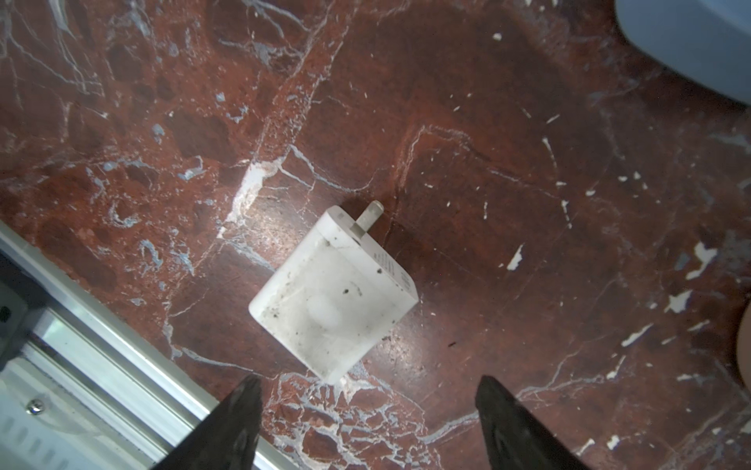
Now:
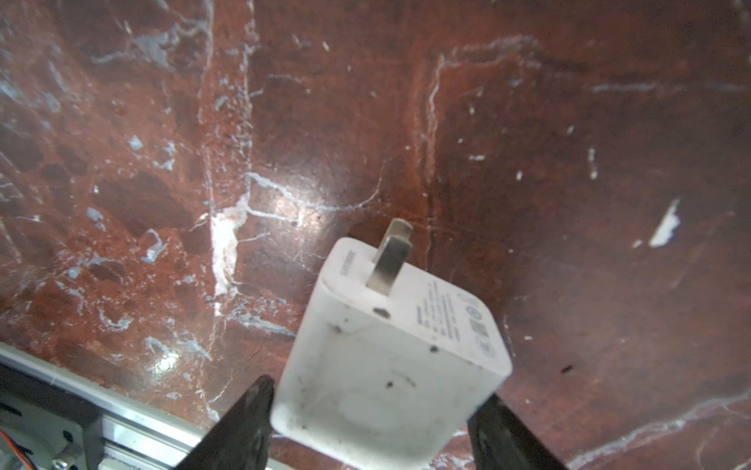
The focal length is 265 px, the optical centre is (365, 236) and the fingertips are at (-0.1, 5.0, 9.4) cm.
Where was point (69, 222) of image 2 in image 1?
[132, 128]
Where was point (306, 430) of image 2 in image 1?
[275, 318]
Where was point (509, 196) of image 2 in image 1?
[440, 214]
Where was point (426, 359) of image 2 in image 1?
[373, 277]
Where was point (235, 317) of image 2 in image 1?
[233, 243]
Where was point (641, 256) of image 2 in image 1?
[502, 274]
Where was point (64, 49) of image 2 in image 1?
[202, 26]
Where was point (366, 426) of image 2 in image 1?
[320, 323]
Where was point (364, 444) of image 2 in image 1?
[312, 339]
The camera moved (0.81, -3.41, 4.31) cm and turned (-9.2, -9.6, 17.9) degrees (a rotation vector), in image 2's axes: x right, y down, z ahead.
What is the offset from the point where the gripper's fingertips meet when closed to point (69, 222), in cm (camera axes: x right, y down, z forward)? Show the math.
Match in image 1: (132, 128)
Lens distortion: small
Corrected for the turn = (132, 128) rotated by (9.2, 9.6, -17.9) degrees = (166, 161)
Disparity in x = 166 - 69 = 97 px
Pixels from centre = 166 - 365 = -199 px
Depth = (focal length * move right - pixels from centre * move ahead) / disparity = (265 * 0.81 - (-199) * 4.31) / 97 = (214.65 - (-857.69)) / 97 = 1072.34 / 97 = 11.1 cm
Right of the camera = (x - centre x) * depth / focal length = (69 - 365) * 11.1 / 265 = -12.4 cm
Down from the camera = (y - centre y) * depth / focal length = (222 - 236) * 11.1 / 265 = -0.6 cm
Offset = (right, down, depth) - fingertips = (-12.4, -0.6, 11.1) - (-0.1, 5.0, 9.4) = (-12.3, -5.6, 1.7) cm
Between the fingers? no
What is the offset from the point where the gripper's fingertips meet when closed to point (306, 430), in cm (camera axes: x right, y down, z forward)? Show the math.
Match in image 1: (275, 318)
Lens distortion: small
Corrected for the turn = (275, 318) rotated by (9.2, 9.6, -17.9) degrees = (345, 287)
Disparity in y = 287 - 430 = -143 px
Pixels from centre = 287 - 236 = 51 px
Depth = (focal length * move down - pixels from centre * move ahead) / disparity = (265 * (-3.41) - 51 * 4.31) / (-143) = (-903.65 - 219.81) / (-143) = -1123.46 / (-143) = 7.9 cm
Right of the camera ≈ -1.8 cm
Down from the camera ≈ 5.4 cm
Offset = (right, down, depth) - fingertips = (-1.8, 5.4, 7.9) - (-0.1, 5.0, 9.4) = (-1.7, 0.4, -1.5) cm
Between the fingers? yes
